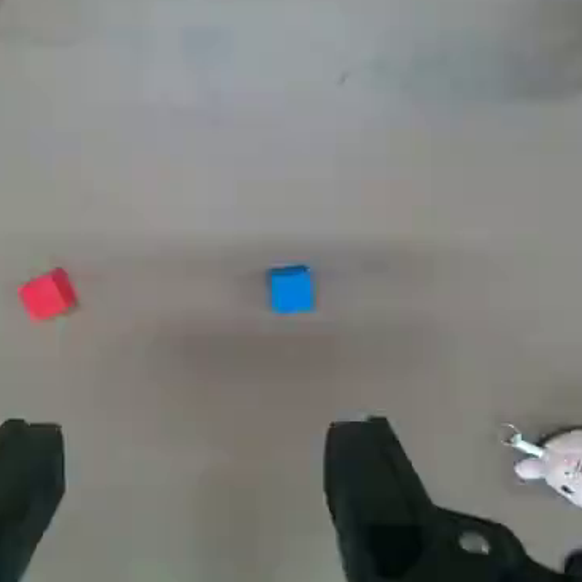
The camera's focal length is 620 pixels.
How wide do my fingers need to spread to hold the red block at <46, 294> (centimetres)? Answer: That'd be about 4.8 cm.
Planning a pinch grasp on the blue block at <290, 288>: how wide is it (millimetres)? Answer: I'd put it at 41 mm.
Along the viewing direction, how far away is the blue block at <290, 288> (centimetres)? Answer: The blue block at <290, 288> sits about 55.3 cm away.
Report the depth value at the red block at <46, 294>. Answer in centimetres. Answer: Around 55.6 cm.
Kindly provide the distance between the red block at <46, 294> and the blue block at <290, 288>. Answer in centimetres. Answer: Roughly 22.0 cm in a straight line.
